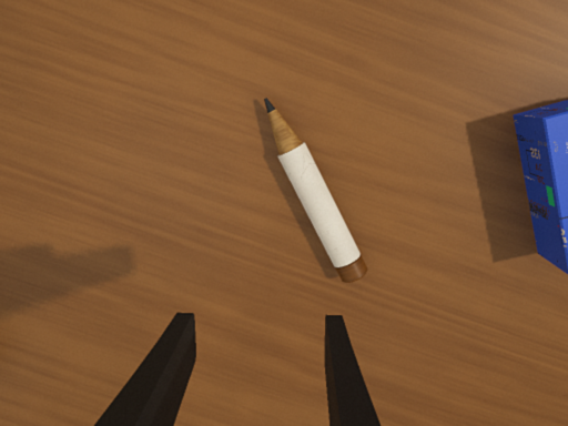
Question: At what distance from the camera does the marker at pixel <316, 200> appear? Measure in inches. A rough figure will do.
Answer: 9

Question: Calculate the distance from the marker at pixel <316, 200> to point <354, 113>. Measure in inches. A rough figure will do.
Answer: 2

Question: From this vantage point, how far off is point <200, 163>? Measure in inches. A rough figure will do.
Answer: 10

Question: How far from the camera would you say point <208, 353> is? Measure in inches. A rough figure will do.
Answer: 11

Question: distance from camera to point <122, 92>? Measure in inches. A rough figure will do.
Answer: 10

Question: Camera distance of point <527, 367>? Measure in inches. A rough figure will do.
Answer: 11

